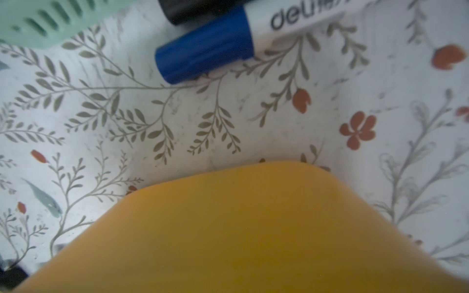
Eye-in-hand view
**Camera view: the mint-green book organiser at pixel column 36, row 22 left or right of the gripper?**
left

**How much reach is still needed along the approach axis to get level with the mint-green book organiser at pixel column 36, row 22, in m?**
0.013 m

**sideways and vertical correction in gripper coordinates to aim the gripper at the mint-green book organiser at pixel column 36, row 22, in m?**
0.075 m to the left, then 0.099 m up

